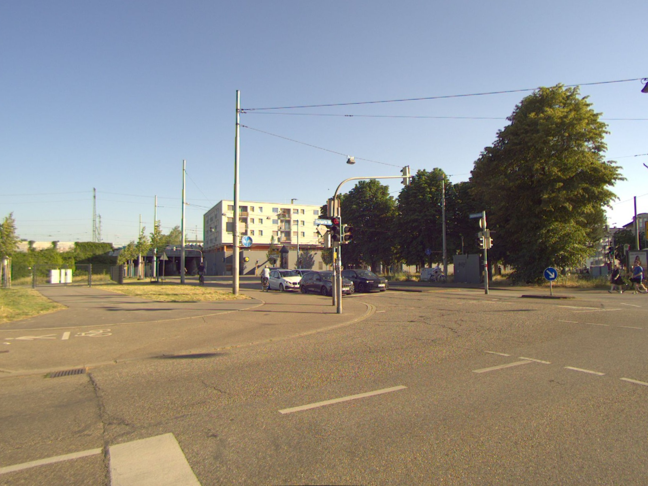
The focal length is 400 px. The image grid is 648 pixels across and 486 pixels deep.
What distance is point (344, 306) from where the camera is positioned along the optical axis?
46.8 feet

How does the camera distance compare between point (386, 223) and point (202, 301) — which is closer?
point (202, 301)

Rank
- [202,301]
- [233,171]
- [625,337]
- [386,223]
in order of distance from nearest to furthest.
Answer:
[625,337]
[202,301]
[233,171]
[386,223]

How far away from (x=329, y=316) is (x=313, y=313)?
870mm

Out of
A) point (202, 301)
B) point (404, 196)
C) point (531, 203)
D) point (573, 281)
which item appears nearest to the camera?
point (202, 301)

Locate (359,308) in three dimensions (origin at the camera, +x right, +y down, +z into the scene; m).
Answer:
(1.25, 2.21, 14.01)

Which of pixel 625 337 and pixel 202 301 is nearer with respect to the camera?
pixel 625 337

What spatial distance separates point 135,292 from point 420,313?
15.6m

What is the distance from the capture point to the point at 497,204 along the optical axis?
3878cm

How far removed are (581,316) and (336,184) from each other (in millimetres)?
9761

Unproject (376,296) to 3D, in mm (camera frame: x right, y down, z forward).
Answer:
(2537, 2457, 19168)

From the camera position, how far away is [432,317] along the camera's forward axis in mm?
11339

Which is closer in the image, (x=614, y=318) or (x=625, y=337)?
(x=625, y=337)

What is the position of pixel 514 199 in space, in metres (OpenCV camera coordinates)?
(16.76, -3.62, 35.07)

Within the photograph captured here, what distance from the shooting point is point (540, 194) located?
29.5 metres

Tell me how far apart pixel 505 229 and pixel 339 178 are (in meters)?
24.1

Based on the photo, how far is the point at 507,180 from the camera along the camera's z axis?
31181 mm

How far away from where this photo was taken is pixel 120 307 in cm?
1392

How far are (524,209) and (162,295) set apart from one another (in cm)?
2824

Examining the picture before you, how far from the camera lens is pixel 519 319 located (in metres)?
10.3

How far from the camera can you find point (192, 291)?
2071 centimetres

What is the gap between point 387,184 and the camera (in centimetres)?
5656

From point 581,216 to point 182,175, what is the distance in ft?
116
